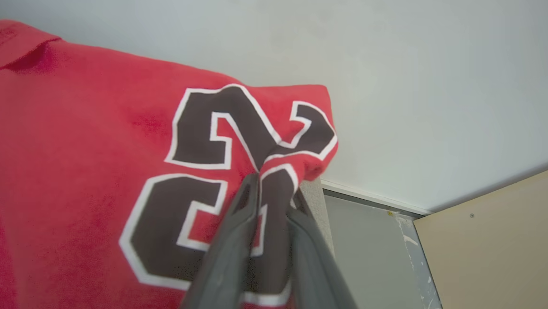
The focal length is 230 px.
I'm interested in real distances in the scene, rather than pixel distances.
A straight line from pixel [286, 59] to pixel [385, 78] would be seven inches long.
Of pixel [466, 24] and pixel [385, 78], the shallower in depth is pixel [466, 24].
Pixel [428, 66] lies at roughly sixteen inches from the camera.
Between pixel [466, 16] and pixel [432, 75], the one more in the foreground is pixel [466, 16].
The distance between the camera and pixel [286, 59] comes out to sixteen inches.
